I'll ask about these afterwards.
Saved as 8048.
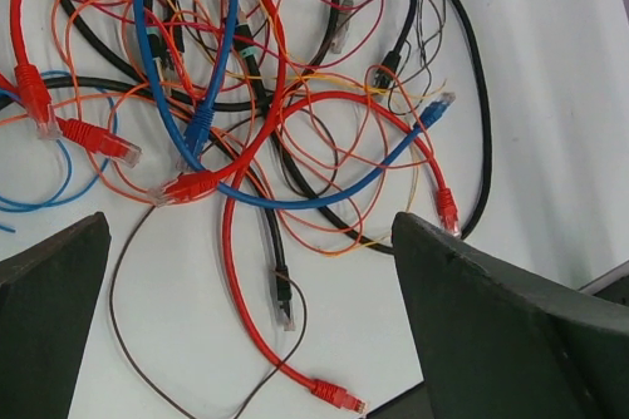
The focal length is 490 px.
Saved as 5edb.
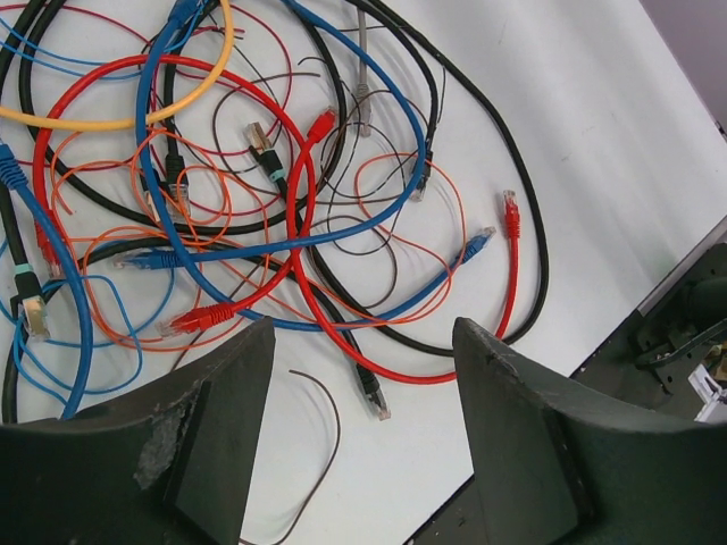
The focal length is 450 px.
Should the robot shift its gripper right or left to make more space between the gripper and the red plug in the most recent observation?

right

